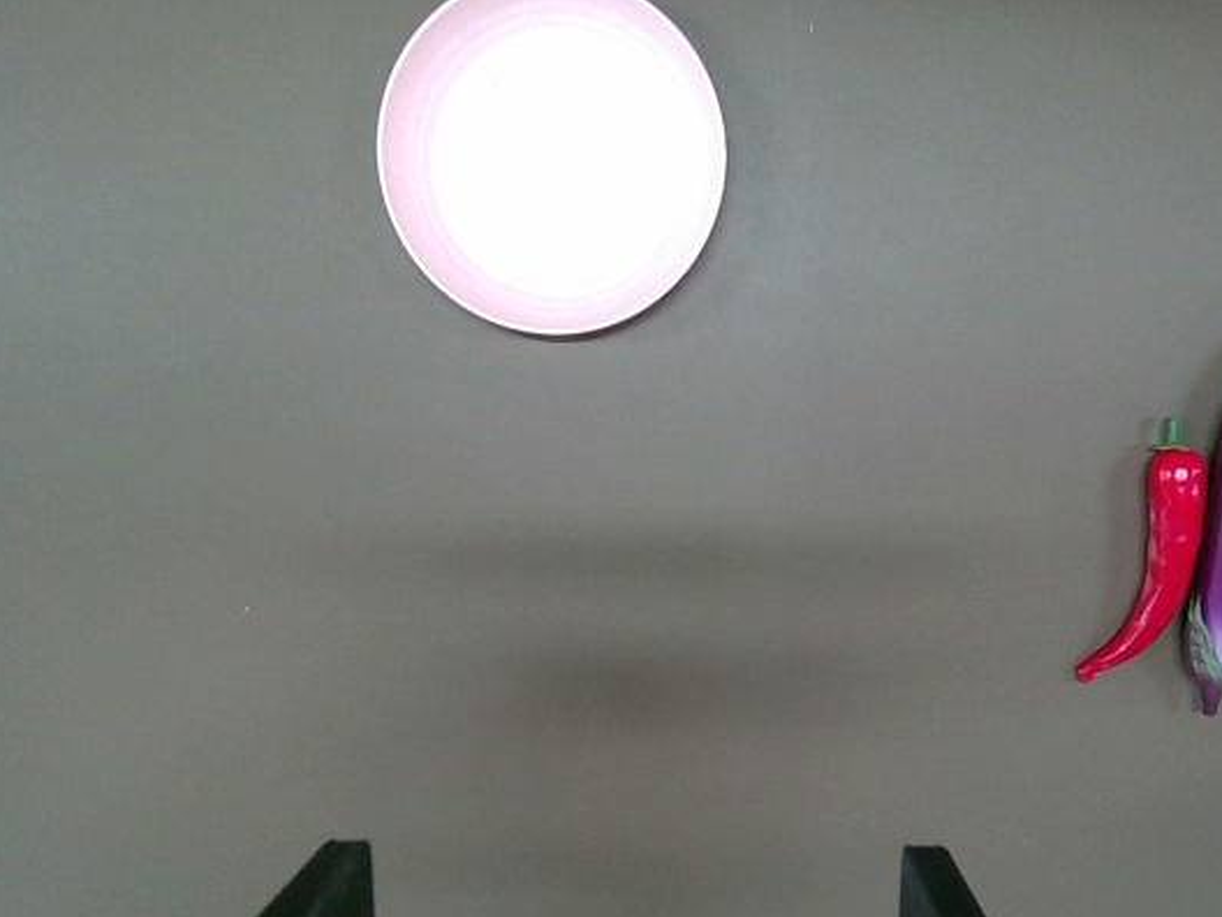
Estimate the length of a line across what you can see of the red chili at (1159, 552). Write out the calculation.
Real span ≈ 14.0 cm
Edge pixels: (1120, 663), (1196, 452)
Apparent span = sqrt((1196 - 1120)^2 + (663 - 452)^2) = 224 px
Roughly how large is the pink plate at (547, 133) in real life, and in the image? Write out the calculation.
Real span ≈ 19.7 cm
Edge pixels: (424, 24), (679, 279)
Apparent span = sqrt((679 - 424)^2 + (279 - 24)^2) = 361 px
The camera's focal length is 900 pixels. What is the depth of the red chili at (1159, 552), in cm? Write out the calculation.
Distance = focal length * real span / apparent span = 900 * 14.0 / 224 = 56.2 cm
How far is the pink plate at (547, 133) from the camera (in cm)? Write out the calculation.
Distance = focal length * real span / apparent span = 900 * 19.7 / 361 = 49.1 cm
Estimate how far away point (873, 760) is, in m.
0.597
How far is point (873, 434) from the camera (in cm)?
55.9
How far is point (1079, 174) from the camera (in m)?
0.532
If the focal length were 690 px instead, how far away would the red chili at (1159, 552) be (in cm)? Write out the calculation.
Distance = focal length * real span / apparent span = 690 * 14.0 / 224 = 43.1 cm
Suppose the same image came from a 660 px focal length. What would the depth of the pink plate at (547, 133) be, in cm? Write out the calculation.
Distance = focal length * real span / apparent span = 660 * 19.7 / 361 = 36.0 cm
